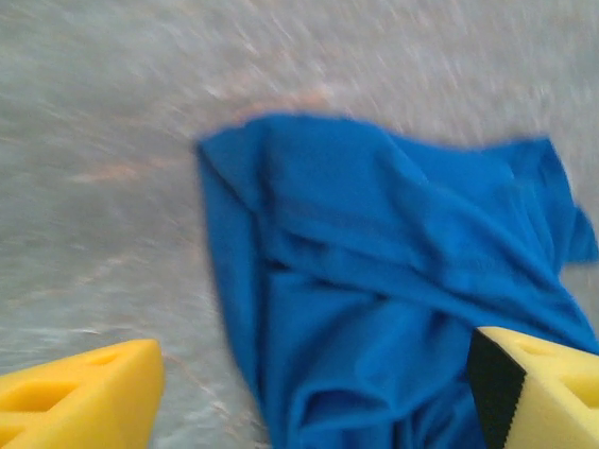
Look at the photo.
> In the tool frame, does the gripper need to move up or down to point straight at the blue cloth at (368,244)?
down
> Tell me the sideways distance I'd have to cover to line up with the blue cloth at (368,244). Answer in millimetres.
31 mm to the right
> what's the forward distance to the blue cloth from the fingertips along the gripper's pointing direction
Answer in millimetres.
137 mm
